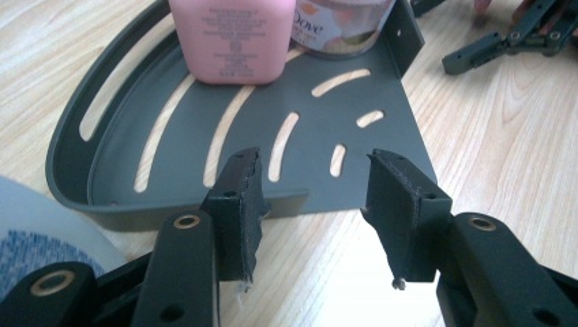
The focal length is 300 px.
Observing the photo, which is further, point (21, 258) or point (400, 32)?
point (400, 32)

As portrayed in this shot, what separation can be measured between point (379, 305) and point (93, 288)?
152 millimetres

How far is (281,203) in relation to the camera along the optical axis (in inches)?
6.11

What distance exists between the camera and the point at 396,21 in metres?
0.23

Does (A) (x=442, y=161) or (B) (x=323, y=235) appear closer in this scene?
(B) (x=323, y=235)

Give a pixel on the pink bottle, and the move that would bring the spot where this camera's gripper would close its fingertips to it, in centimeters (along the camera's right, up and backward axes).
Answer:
(228, 37), offset (-4.5, 8.1, -5.7)

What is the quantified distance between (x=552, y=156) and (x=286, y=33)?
0.22m

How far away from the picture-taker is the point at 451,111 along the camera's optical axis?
0.24 meters

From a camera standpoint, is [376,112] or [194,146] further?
[376,112]

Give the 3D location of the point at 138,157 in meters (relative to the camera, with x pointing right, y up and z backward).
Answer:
(-0.095, 0.004, -0.186)

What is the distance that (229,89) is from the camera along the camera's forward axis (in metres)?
0.22

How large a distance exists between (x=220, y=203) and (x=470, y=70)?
27.0 cm

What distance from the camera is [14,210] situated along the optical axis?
0.08 metres

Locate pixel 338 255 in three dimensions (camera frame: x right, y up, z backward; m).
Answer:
(0.029, -0.054, -0.176)

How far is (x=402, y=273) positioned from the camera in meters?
0.08

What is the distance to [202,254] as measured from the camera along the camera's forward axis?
6.1cm

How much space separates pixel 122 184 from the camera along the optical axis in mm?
177

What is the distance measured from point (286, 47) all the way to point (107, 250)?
150mm
